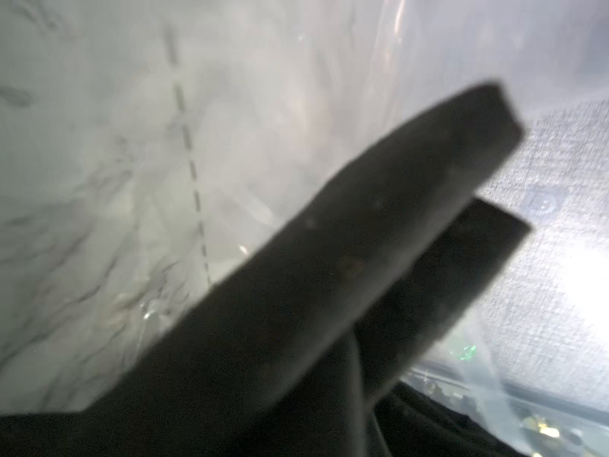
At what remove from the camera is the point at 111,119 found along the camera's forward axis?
0.294ft

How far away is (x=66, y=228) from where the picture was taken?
83mm

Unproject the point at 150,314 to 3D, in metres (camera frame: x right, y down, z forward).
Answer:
(-0.065, 0.034, 0.114)

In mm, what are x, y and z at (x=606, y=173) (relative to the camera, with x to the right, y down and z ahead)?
(513, -88, 395)

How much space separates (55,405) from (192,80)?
120mm

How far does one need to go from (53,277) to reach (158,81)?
0.071 m

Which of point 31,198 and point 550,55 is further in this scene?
point 550,55

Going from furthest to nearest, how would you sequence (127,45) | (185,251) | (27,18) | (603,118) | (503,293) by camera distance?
(503,293), (603,118), (185,251), (127,45), (27,18)

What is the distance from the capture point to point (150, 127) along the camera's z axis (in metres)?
0.102

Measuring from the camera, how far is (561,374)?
22.47 inches

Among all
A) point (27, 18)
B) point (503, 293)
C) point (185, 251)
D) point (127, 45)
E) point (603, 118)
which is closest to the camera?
point (27, 18)

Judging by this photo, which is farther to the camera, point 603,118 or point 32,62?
point 603,118

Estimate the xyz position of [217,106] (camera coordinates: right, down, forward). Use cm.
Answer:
(-4.2, -5.6, 13.0)

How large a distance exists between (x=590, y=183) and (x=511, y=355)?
0.425 m

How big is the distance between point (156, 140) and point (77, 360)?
7.7cm

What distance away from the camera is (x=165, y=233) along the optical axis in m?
0.114

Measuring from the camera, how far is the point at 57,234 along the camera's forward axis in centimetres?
8.1

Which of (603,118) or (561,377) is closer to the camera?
(603,118)

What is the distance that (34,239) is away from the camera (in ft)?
0.252

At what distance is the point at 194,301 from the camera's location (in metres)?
0.135

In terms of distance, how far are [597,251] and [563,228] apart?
0.240 feet

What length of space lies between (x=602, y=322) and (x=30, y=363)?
0.832 metres

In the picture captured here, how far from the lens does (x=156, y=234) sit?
11.0 cm
